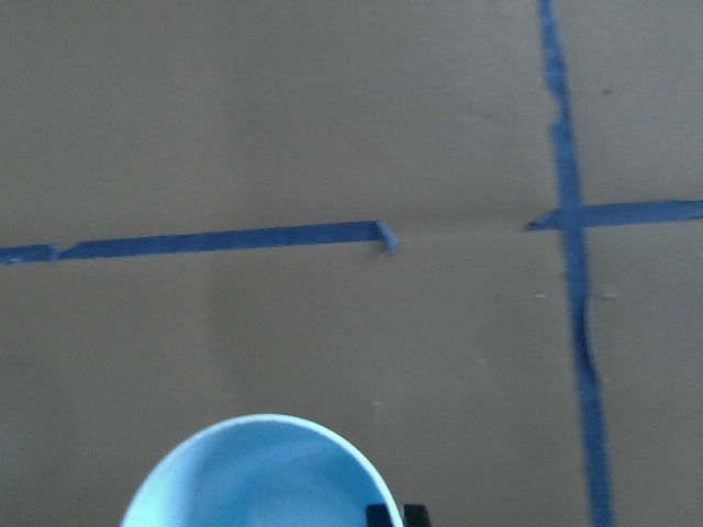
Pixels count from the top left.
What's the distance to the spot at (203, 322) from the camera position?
roughly 10.4 inches

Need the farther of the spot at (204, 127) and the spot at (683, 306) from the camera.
the spot at (204, 127)

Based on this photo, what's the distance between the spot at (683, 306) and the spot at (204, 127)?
roughly 9.8 inches

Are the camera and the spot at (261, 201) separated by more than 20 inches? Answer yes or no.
no

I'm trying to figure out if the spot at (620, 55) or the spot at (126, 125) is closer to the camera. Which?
the spot at (620, 55)

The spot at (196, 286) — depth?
roughly 10.5 inches

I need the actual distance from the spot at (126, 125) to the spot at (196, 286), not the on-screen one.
roughly 3.9 inches

